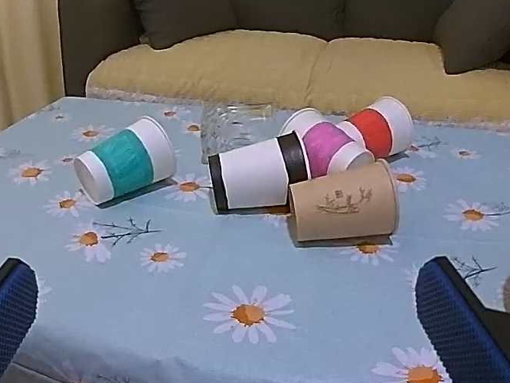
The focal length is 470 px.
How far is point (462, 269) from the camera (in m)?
0.353
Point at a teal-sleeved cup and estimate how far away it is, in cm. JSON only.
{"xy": [127, 168], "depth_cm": 46.9}
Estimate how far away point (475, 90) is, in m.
0.928
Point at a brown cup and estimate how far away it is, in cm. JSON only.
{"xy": [344, 213], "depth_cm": 38.0}
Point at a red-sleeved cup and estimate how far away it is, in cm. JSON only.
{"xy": [382, 126], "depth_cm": 52.7}
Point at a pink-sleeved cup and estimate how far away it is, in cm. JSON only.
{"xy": [332, 148], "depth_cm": 47.2}
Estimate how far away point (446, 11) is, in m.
1.214
